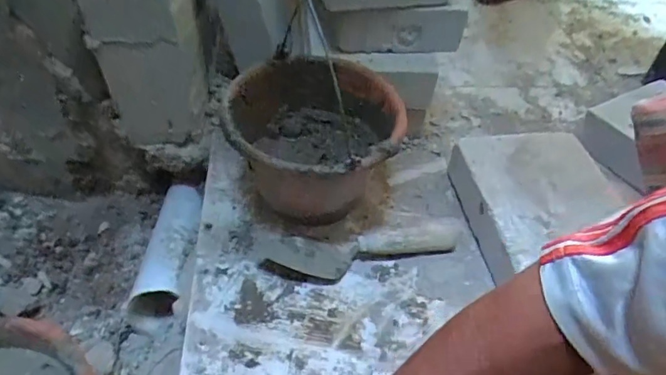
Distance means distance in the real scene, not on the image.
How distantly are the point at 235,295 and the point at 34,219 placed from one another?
1.589ft

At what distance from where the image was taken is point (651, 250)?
0.867 ft

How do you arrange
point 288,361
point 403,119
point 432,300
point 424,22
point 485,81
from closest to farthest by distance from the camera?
point 288,361 → point 432,300 → point 424,22 → point 403,119 → point 485,81

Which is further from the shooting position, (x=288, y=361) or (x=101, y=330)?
(x=101, y=330)

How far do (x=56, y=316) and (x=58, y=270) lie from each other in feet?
0.31

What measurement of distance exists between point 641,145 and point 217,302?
0.49m

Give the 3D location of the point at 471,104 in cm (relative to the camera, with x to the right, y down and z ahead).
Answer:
(27.6, -16.6, 97.4)

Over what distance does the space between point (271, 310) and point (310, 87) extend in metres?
0.33

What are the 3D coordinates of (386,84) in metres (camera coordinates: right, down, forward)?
(0.085, -0.163, 0.776)

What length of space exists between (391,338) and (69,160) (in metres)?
0.63

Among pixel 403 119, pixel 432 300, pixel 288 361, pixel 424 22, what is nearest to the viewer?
pixel 288 361

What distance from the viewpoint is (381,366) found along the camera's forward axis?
0.58 m

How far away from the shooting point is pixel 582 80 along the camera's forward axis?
1.04m

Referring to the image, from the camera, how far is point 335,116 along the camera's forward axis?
764 millimetres

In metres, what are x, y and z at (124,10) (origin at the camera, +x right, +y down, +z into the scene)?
(-0.285, -0.241, 0.666)

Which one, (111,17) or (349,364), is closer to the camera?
(349,364)

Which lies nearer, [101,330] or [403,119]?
[101,330]

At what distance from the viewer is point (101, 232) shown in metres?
0.90

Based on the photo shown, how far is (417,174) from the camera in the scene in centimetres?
81.0

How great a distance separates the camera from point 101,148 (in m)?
0.84

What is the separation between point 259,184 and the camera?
0.74 meters

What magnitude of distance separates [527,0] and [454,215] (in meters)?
0.86

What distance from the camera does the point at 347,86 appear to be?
0.77m
